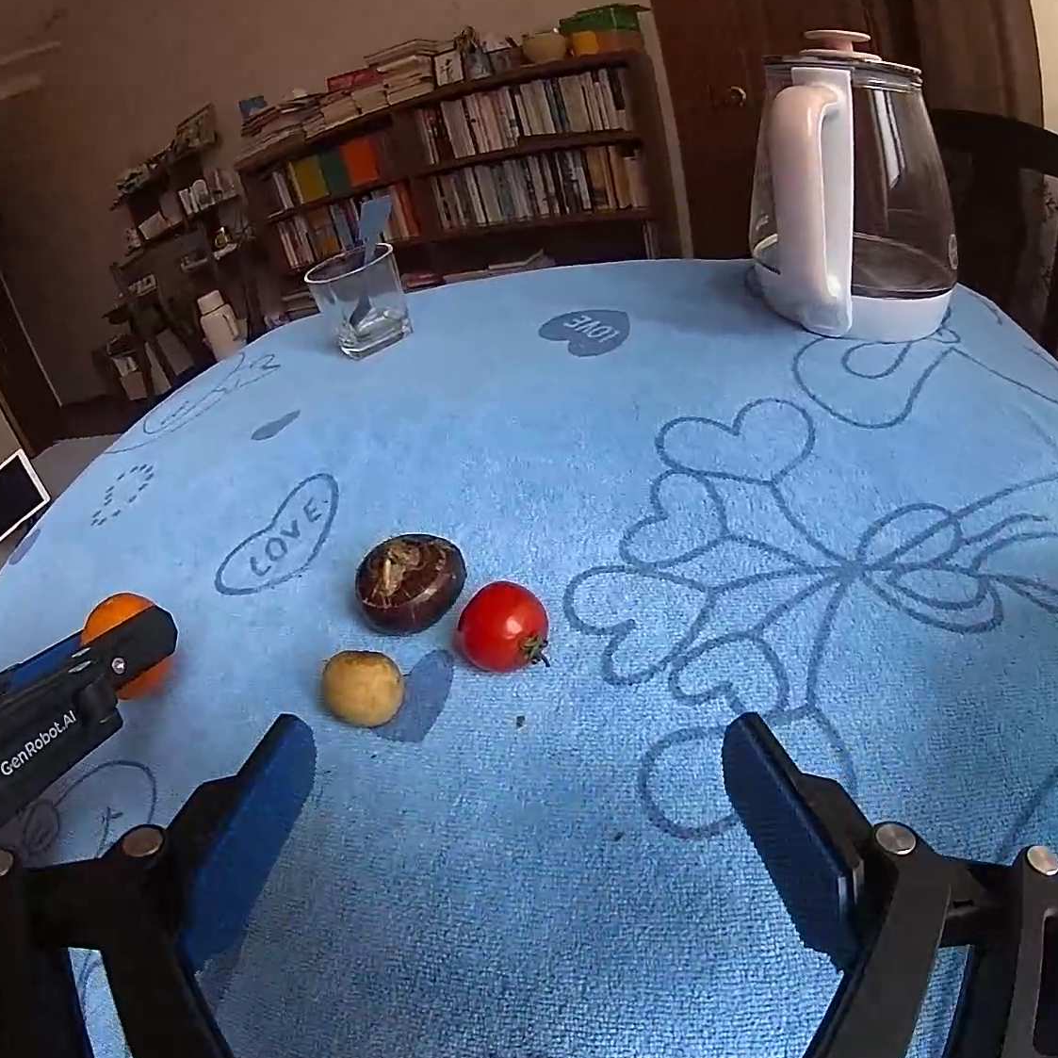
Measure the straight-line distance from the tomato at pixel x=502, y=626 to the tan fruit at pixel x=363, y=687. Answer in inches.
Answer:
About 1.9 inches.
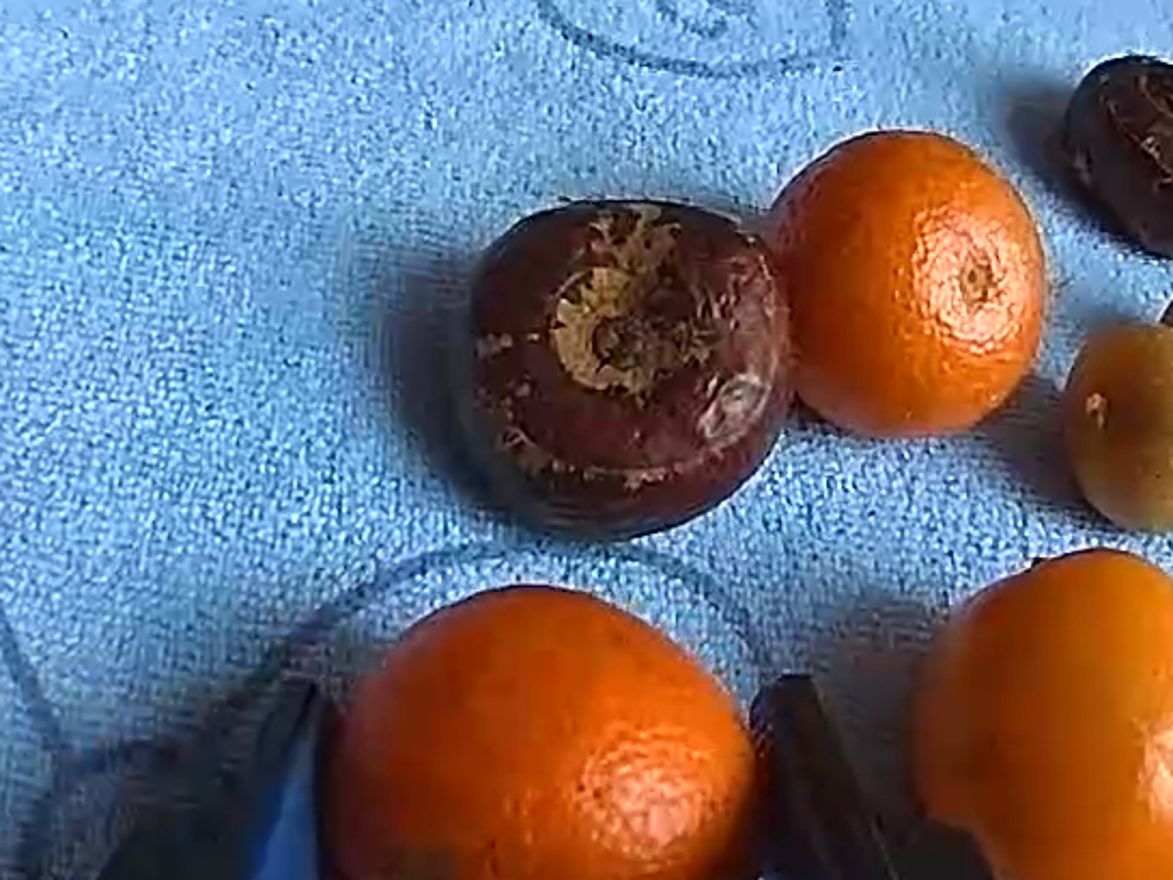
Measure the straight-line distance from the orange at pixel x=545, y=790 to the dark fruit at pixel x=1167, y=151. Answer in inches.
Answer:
About 6.4 inches.
